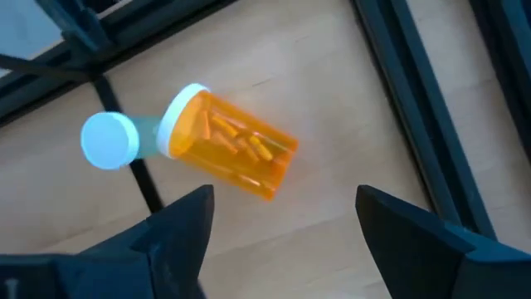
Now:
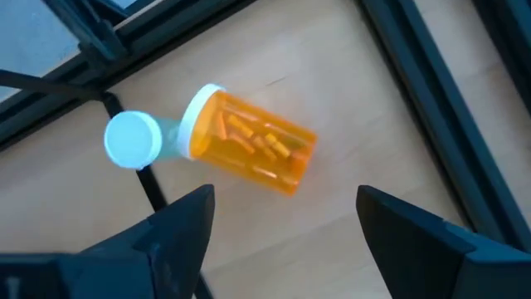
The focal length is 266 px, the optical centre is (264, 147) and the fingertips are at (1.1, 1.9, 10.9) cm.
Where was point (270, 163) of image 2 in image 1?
[252, 165]
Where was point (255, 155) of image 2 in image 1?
[238, 156]
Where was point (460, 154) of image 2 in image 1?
[439, 170]
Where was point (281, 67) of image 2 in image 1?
[268, 68]
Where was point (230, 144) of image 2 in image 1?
[213, 144]
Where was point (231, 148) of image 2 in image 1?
[213, 148]
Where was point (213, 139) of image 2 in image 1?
[196, 139]
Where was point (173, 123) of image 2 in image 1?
[156, 120]
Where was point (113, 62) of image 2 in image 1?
[97, 53]
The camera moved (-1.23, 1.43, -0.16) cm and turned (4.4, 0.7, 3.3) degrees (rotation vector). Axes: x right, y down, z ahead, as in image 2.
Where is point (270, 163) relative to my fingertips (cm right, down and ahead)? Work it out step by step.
Match in image 1: (252, 165)
Lens distortion: small
With the camera's turn undone = (252, 165) rotated by (-4.4, -0.7, -3.3) degrees = (250, 186)
Disparity in y = 186 - 163 = 23 px
Pixels from centre = 186 - 147 = 39 px
Depth = (focal length * move down - pixels from centre * move ahead) / disparity = (266 * 1.43 - 39 * (-0.16)) / 23 = (380.38 - (-6.24)) / 23 = 386.62 / 23 = 16.8 cm
Right of the camera = (x - centre x) * depth / focal length = (270 - 264) * 16.8 / 266 = 0.4 cm
Down from the camera = (y - centre y) * depth / focal length = (163 - 147) * 16.8 / 266 = 1.0 cm
From the fingertips = (right, down, depth) - fingertips = (0.4, 1.0, 16.8) - (1.1, 1.9, 10.9) = (-0.7, -0.9, 5.9) cm
If I closed now, would that point be between the fingertips? no
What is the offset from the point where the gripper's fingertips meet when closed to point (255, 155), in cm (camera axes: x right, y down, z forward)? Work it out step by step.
Match in image 1: (238, 156)
Lens distortion: small
With the camera's turn undone = (238, 156) rotated by (-4.4, -0.7, -3.3) degrees = (236, 178)
Disparity in y = 178 - 155 = 23 px
Pixels from centre = 178 - 147 = 31 px
Depth = (focal length * move down - pixels from centre * move ahead) / disparity = (266 * 1.43 - 31 * (-0.16)) / 23 = (380.38 - (-4.96)) / 23 = 385.34 / 23 = 16.8 cm
Right of the camera = (x - centre x) * depth / focal length = (255 - 264) * 16.8 / 266 = -0.6 cm
Down from the camera = (y - centre y) * depth / focal length = (155 - 147) * 16.8 / 266 = 0.5 cm
From the fingertips = (right, down, depth) - fingertips = (-0.6, 0.5, 16.8) - (1.1, 1.9, 10.9) = (-1.7, -1.4, 5.9) cm
If I closed now, would that point be between the fingertips? no
